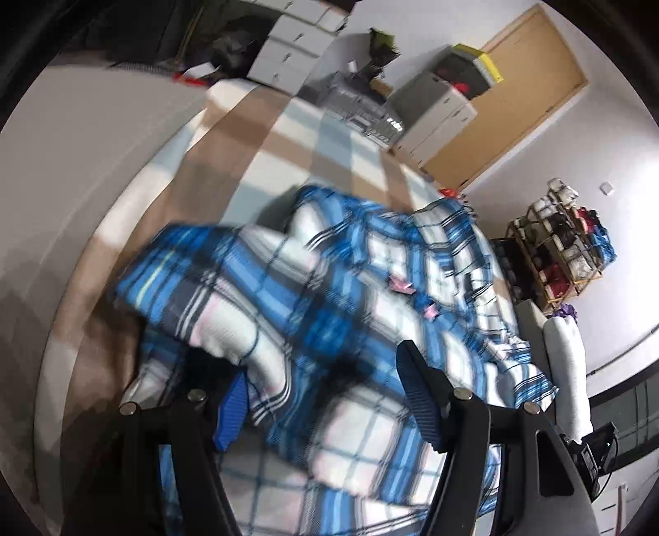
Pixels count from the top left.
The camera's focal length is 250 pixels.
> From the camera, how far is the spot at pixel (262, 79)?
1060 mm
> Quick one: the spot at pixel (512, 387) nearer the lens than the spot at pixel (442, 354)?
no
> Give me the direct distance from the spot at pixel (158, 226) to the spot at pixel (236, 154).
116 mm
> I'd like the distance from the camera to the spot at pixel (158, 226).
122 mm
